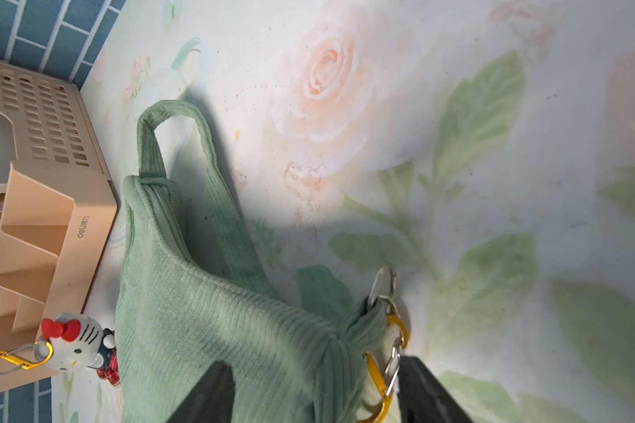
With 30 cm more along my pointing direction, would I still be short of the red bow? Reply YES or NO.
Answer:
NO
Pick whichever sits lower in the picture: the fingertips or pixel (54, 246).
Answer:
In the picture, the fingertips appear lower than pixel (54, 246).
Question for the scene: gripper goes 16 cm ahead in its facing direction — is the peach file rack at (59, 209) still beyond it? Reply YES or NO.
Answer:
YES
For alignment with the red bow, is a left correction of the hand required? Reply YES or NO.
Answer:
YES
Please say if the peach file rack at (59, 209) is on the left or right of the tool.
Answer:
I'm going with left.
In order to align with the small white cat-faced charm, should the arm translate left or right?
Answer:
For the small white cat-faced charm, it's left.
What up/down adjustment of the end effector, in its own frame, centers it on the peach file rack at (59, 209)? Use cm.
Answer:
Move 9.0 cm down.
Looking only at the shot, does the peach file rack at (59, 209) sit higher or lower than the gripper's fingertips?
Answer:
In the shot, the peach file rack at (59, 209) appears higher than the gripper's fingertips.
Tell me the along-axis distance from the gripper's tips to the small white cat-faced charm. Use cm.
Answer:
Roughly 13.7 cm ahead of the tips.
